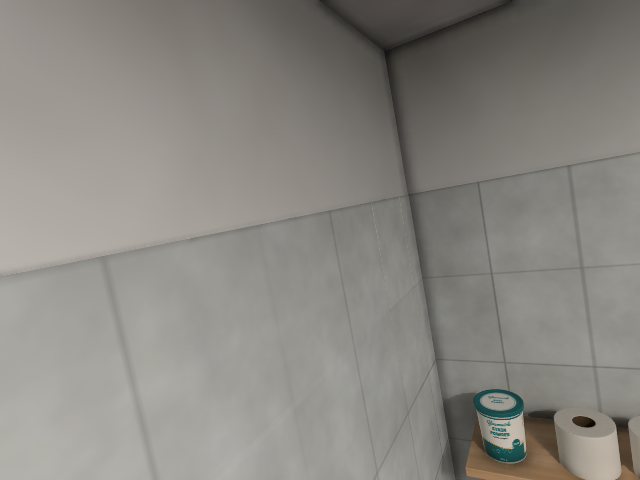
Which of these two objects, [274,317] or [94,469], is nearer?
[94,469]

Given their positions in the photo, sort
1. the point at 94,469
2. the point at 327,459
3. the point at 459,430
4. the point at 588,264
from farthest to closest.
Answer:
the point at 459,430, the point at 588,264, the point at 327,459, the point at 94,469

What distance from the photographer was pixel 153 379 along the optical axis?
339 mm

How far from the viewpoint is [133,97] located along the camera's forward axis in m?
0.36

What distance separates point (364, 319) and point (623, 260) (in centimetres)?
63.2

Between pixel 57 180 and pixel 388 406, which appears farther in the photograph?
pixel 388 406

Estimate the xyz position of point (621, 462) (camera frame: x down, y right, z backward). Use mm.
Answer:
(481, 651, -804)

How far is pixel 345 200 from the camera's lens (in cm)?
72.4

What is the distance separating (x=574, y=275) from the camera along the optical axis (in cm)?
90.6

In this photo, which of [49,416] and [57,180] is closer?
[49,416]

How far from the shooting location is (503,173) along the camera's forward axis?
94.8 centimetres

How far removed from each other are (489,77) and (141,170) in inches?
35.11

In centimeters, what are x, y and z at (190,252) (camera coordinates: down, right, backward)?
(1.3, -13.6, -39.0)

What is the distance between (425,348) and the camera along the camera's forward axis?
3.422ft

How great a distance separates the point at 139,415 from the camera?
32.4 cm

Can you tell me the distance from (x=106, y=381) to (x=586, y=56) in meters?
1.07

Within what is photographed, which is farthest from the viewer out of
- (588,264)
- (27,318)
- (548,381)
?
(548,381)

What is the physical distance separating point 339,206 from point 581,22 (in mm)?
696

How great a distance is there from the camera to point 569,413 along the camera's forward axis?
33.22 inches

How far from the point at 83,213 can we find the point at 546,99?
0.98 metres

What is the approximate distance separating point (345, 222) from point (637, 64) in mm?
716

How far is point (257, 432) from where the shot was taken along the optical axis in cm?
44.4

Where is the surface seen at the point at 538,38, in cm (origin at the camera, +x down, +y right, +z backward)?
(-46.9, 50.9, -86.7)
